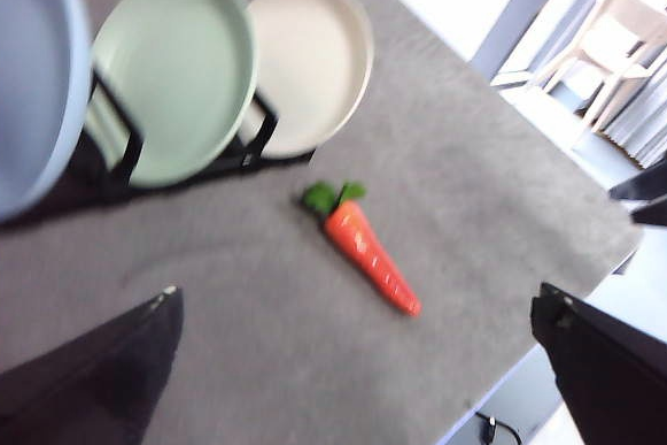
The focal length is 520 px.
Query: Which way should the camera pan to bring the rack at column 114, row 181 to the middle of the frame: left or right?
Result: left
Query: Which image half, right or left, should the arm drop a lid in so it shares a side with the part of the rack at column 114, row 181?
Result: left
